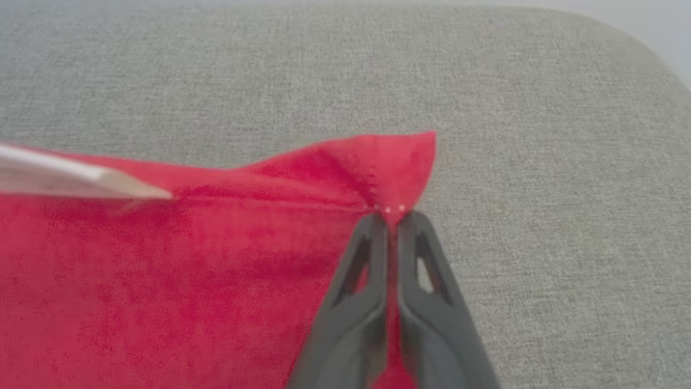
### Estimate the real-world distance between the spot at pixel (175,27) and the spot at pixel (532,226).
7.5in

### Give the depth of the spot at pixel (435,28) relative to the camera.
10.5in

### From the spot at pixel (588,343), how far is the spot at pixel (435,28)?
7.0in

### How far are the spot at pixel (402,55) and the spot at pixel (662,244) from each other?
5.6in

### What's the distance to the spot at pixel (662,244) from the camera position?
7.2in

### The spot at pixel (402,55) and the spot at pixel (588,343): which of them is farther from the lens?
the spot at pixel (402,55)

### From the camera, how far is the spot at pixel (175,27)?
10.1in

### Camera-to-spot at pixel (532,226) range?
7.2in

